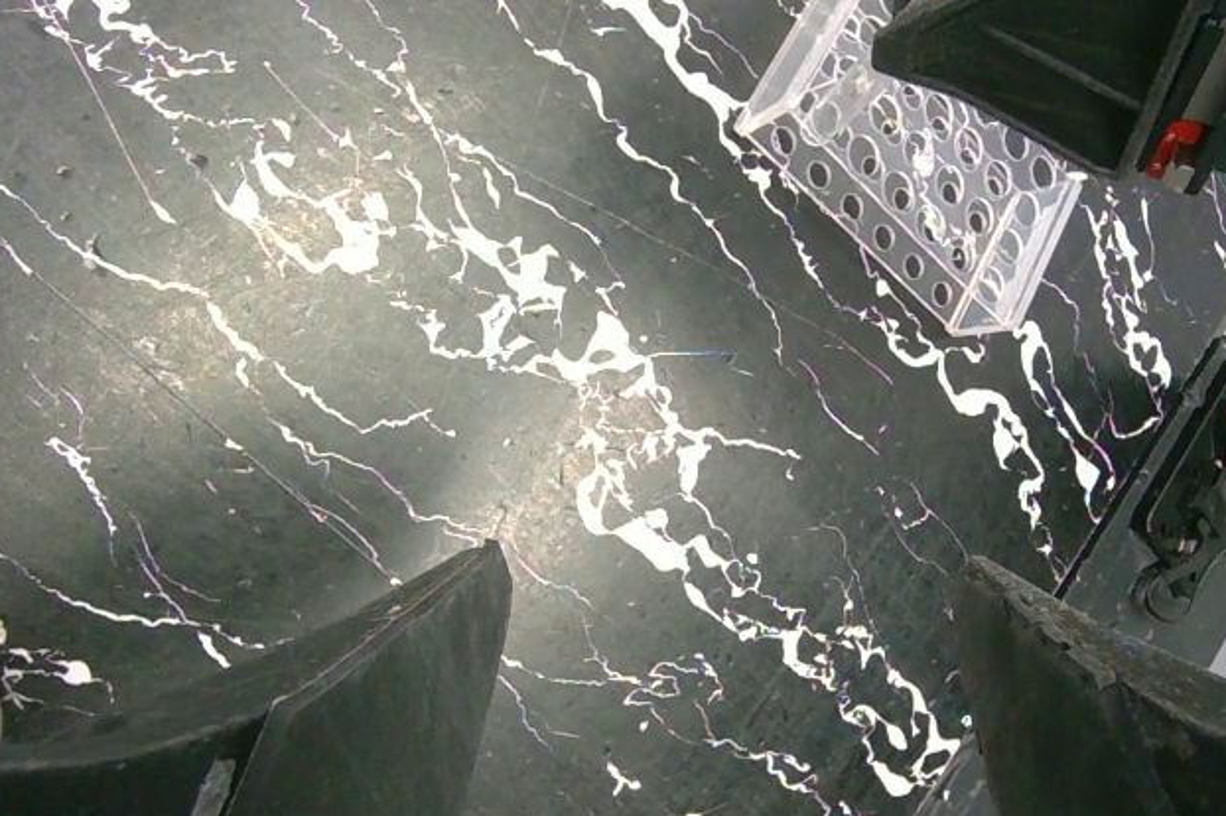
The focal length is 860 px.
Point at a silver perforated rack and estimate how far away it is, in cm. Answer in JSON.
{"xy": [947, 192], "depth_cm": 36.4}
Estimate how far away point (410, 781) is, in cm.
10.7
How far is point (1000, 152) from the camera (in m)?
0.378
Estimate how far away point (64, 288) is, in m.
0.213
